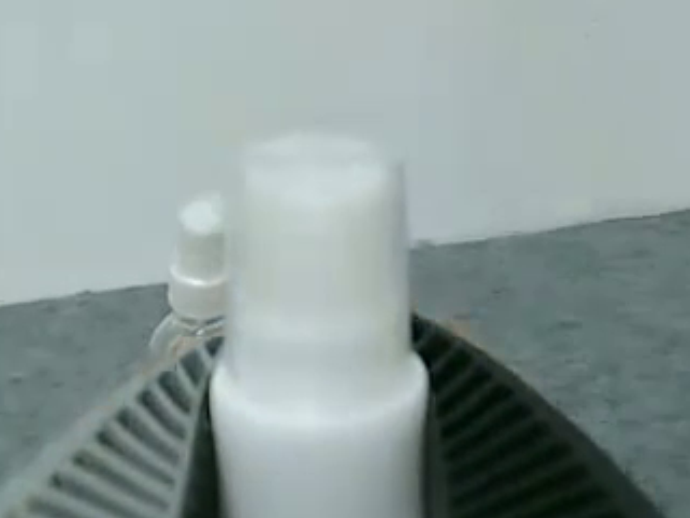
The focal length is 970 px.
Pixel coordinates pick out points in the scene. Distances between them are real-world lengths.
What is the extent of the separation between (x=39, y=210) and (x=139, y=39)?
110 millimetres

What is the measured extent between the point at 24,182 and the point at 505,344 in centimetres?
26.6

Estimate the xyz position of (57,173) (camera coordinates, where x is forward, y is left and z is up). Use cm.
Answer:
(51.8, 15.2, 4.5)

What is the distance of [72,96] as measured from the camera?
496 millimetres

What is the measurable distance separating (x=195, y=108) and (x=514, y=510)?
0.443 m

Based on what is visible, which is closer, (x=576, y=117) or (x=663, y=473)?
(x=663, y=473)

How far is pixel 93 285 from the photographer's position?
0.548 meters

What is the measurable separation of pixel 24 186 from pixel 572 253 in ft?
0.939

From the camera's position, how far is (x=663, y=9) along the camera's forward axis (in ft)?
1.732

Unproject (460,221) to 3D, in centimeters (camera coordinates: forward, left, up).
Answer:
(57.1, -6.8, 2.2)

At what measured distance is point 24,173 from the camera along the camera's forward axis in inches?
20.26

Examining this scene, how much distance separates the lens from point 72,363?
0.459 m

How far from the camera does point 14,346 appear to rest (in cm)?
46.7

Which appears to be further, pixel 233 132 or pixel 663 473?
pixel 233 132

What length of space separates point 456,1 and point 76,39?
0.196 m

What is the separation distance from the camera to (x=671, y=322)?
0.439 metres

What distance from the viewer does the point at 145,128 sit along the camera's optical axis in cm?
51.4

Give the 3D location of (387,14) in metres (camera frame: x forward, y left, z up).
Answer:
(0.503, -0.022, 0.129)

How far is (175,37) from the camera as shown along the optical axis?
490 mm

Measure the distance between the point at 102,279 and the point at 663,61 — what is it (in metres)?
0.340
